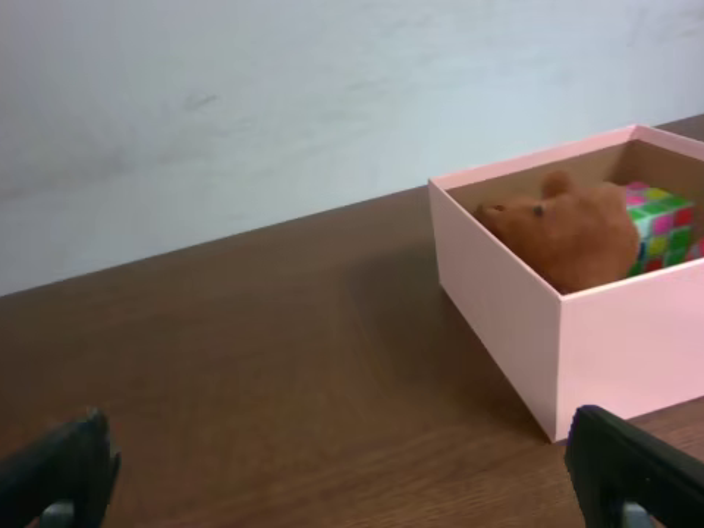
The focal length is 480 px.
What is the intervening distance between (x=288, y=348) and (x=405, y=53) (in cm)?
37.7

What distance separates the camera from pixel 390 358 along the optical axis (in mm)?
367

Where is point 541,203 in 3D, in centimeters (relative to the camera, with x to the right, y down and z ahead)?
(14.0, -4.5, 35.4)

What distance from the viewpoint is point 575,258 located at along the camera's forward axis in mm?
331

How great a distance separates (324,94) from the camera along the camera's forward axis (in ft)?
1.865

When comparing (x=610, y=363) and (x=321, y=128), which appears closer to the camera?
(x=610, y=363)

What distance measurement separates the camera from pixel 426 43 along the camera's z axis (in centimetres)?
56.2

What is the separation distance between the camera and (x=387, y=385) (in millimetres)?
343

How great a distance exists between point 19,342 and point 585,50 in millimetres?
746

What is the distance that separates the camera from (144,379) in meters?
0.403

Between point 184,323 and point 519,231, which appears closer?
point 519,231

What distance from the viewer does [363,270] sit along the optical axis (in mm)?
486

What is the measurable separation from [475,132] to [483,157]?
3.7 centimetres

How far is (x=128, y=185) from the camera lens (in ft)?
1.884

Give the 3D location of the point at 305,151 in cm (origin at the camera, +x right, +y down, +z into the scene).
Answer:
(-5.8, -14.0, 59.6)

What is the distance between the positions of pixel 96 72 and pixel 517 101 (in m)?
0.503

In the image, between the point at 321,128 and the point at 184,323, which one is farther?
the point at 321,128

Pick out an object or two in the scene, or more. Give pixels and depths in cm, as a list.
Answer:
- plush (575, 232): 33.4 cm
